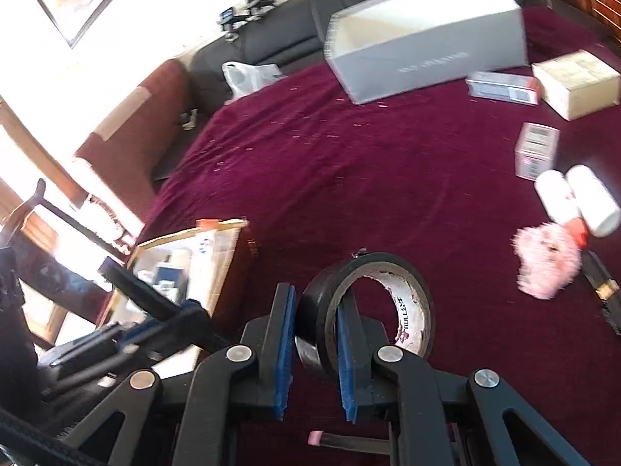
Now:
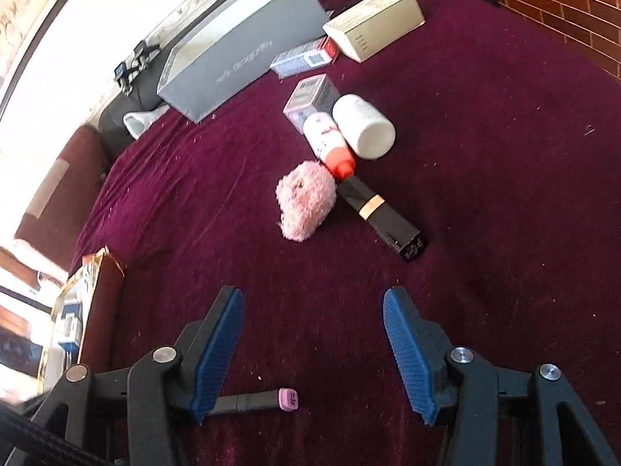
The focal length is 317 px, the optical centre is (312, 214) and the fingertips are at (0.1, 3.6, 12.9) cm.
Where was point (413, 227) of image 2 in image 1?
out of view
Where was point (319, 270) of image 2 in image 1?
[550, 331]
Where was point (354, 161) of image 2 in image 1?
[587, 235]
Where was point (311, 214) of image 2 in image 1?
[562, 280]
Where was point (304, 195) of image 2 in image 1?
[562, 261]
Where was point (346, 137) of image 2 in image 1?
[581, 208]
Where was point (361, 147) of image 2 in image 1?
[599, 226]
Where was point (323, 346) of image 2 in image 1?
[550, 405]
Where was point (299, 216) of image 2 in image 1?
[554, 279]
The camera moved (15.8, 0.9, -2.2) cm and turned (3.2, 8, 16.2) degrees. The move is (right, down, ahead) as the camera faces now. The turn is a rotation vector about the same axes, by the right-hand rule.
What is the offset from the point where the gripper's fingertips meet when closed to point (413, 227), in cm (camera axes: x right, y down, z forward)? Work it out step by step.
In image 1: out of view, so can't triangulate
Estimated depth ≈ 16.8 cm
Right of the camera ≈ 5.6 cm
Down from the camera ≈ 0.7 cm
From the fingertips = (right, down, depth) − fingertips = (5.6, 0.7, 16.8) − (0.1, 3.6, 12.9) = (5.5, -2.9, 3.9) cm
Between the fingers? no
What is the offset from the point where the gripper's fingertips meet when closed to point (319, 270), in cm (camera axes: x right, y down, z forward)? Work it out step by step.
In image 1: (550, 331)
Lens distortion: too large to triangulate
Estimated depth ≈ 20.9 cm
Right of the camera = (x − centre x) × depth ÷ focal length = (319 − 312) × 20.9 ÷ 317 = 0.5 cm
Down from the camera = (y − centre y) × depth ÷ focal length = (270 − 214) × 20.9 ÷ 317 = 3.7 cm
From the fingertips = (right, down, depth) − fingertips = (0.5, 3.7, 20.9) − (0.1, 3.6, 12.9) = (0.4, 0.1, 8.0) cm
Between the fingers? no
